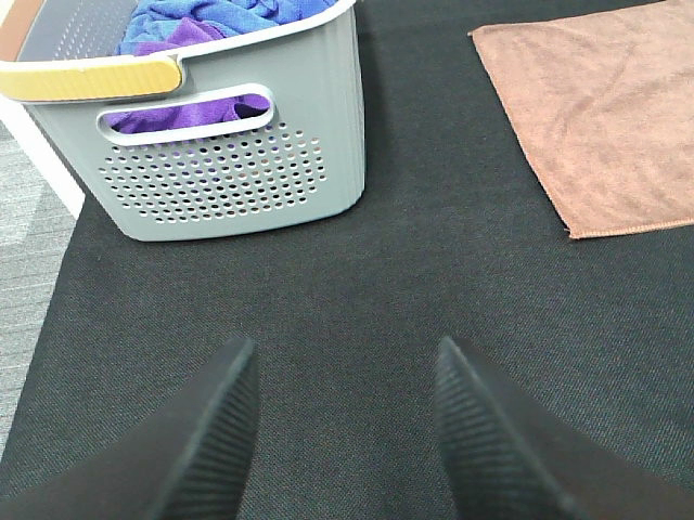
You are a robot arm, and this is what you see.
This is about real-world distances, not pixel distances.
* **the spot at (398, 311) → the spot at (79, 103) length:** 26.4 cm
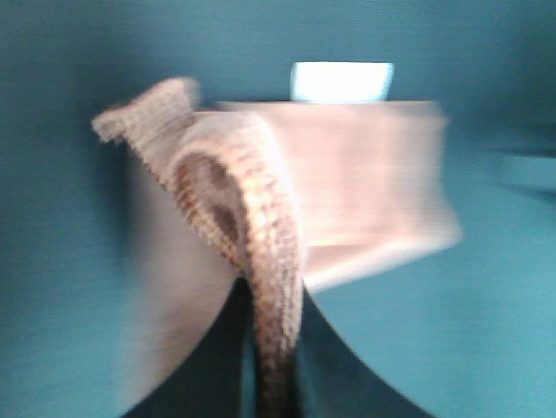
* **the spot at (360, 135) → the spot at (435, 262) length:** 13.9 cm
